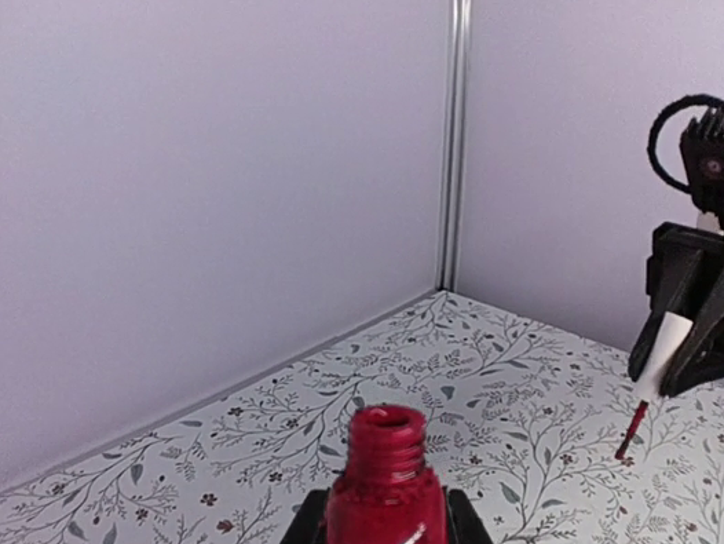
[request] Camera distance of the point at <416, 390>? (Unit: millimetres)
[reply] About 599 mm from the camera.
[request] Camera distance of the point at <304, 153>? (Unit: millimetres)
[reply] About 623 mm from the camera.
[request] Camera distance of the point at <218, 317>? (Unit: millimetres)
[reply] About 586 mm from the camera.
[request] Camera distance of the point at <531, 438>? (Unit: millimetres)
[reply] About 502 mm from the camera.
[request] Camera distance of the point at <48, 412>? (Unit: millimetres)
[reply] About 430 mm from the camera.
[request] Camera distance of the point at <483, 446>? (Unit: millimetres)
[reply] About 492 mm from the camera.
